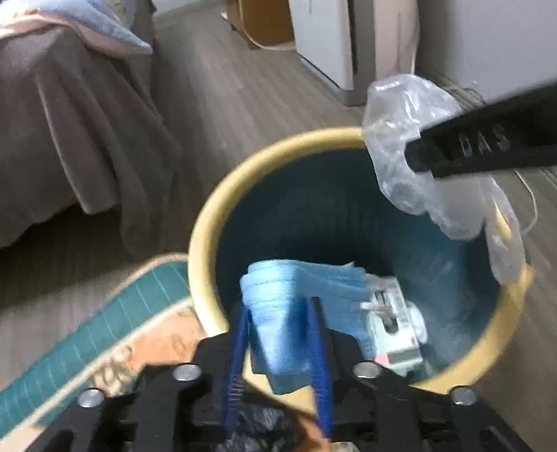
The folded light-blue cloth located at (x=283, y=304) — depth in cm? 11.5 centimetres.
Please estimate how far the folded light-blue cloth located at (x=283, y=304) lies from the round bin located at (x=221, y=221). Give it in cm. 15.8 centimetres.
Point (x=397, y=409) closer than 4 centimetres to the lens? Yes or no? No.
Distance from camera: which is greater, the small white box located at (x=393, y=320) or the round bin located at (x=221, y=221)? The small white box.
depth of point (x=59, y=131)
Give it in cm. 38.1 centimetres.
How far off is point (x=446, y=251) from whoever took this picture in cm? 30.0 centimetres.
